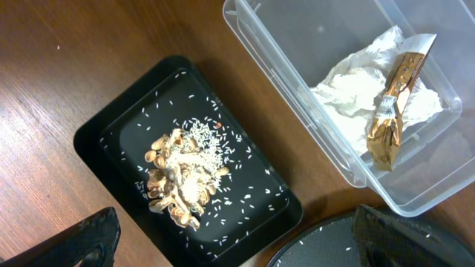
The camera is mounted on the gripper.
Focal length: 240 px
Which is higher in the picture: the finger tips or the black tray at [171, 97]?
The black tray at [171, 97].
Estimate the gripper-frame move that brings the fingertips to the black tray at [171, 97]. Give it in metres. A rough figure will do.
Left by 0.09 m; down by 0.03 m; forward by 0.25 m.
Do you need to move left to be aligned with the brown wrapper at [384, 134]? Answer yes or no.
no
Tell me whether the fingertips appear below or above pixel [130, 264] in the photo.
Above.
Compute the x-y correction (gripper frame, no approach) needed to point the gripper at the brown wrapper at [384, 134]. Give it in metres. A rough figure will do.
Right by 0.19 m; down by 0.06 m.
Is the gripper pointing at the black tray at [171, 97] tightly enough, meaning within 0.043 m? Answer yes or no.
no
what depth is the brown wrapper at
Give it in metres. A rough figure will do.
Approximately 0.30 m.
